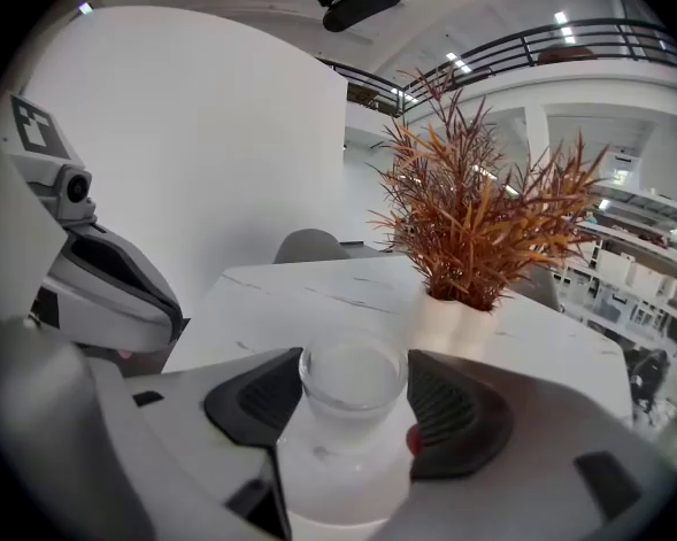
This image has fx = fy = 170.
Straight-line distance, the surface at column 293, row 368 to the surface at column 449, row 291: 14.8 centimetres.
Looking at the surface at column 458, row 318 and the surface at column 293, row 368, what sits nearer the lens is the surface at column 293, row 368.
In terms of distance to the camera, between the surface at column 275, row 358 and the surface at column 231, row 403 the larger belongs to the surface at column 275, row 358.
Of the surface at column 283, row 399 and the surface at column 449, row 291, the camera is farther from the surface at column 449, row 291.
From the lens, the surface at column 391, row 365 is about 8.1 centimetres away.
